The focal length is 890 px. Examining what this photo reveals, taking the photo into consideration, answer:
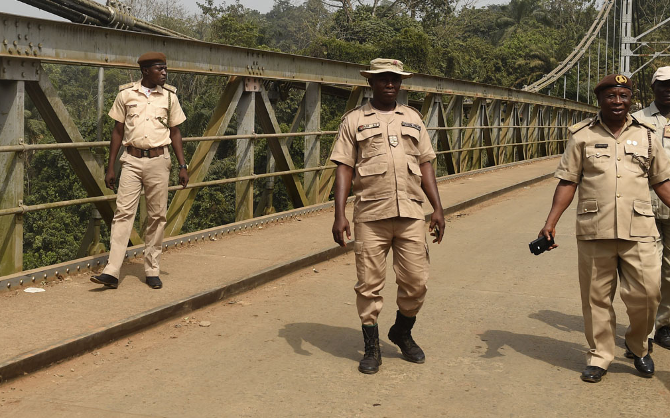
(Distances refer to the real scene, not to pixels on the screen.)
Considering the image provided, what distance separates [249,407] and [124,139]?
299cm

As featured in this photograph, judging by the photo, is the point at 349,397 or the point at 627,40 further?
the point at 627,40

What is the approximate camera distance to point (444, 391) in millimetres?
4696

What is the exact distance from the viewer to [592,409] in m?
4.46

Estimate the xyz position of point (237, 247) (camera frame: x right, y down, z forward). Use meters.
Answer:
(-0.95, 0.38, 8.71)

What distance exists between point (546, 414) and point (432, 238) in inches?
226

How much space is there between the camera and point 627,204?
4.86 meters

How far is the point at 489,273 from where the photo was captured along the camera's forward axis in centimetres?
828

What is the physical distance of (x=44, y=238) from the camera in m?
32.5

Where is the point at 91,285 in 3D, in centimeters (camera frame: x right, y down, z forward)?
(-183, 57, 671)

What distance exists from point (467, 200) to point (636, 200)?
29.2 ft

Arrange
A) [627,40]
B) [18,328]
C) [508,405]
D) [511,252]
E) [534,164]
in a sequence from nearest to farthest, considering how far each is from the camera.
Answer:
[508,405], [18,328], [511,252], [534,164], [627,40]

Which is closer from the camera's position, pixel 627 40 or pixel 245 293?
pixel 245 293

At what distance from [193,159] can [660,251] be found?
502 centimetres

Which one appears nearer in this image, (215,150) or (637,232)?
(637,232)

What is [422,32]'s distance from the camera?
42.8 meters

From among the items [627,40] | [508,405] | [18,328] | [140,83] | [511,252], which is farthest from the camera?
[627,40]

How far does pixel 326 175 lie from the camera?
1267 centimetres

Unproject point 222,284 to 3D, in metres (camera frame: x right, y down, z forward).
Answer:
(-0.87, 0.58, 6.89)

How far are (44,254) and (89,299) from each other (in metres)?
26.9

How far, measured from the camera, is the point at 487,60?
53.2m

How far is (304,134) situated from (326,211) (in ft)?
4.57

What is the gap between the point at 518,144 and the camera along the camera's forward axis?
24481mm
